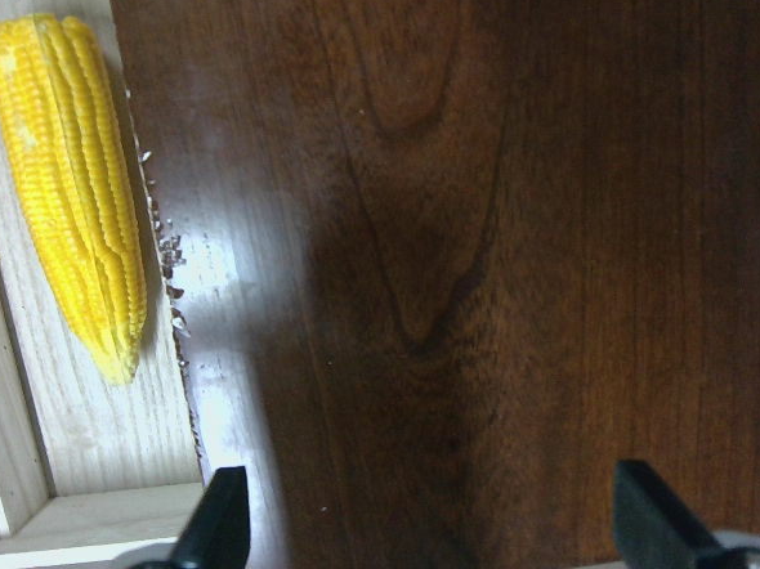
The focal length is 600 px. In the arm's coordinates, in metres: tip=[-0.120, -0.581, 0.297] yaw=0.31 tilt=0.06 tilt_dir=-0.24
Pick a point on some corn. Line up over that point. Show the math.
Corn: at (48, 83)
Spot straight below the gripper: (399, 367)
Gap right in the image ≈ -0.151 m
Gap up in the image ≈ 0.125 m
Image right, in the arm's axes = (cos(yaw), sin(yaw)) = (cos(0.31), sin(0.31)) = (0.952, 0.305)
Image up, in the arm's axes = (-sin(yaw), cos(yaw)) = (-0.305, 0.952)
Move = gap right · image right + gap up · image up = -0.151 · (0.952, 0.305) + 0.125 · (-0.305, 0.952) = (-0.182, 0.073) m
Target = tip + move = (-0.120, -0.581) + (-0.182, 0.073) = (-0.302, -0.508) m
Length of the move = √((-0.182)² + 0.073²) = 0.196 m
Lined up before moving (within 0.02 m)? 0.196 ≥ 0.02, so no
